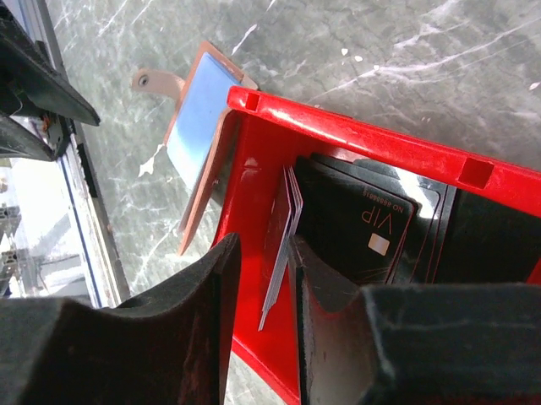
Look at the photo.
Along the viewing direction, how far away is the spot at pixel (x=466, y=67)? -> 15.6 cm
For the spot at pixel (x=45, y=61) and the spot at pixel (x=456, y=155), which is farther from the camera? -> the spot at pixel (x=45, y=61)
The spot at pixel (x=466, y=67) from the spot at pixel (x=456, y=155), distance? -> 9.5 cm
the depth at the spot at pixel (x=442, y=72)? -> 16.2 cm
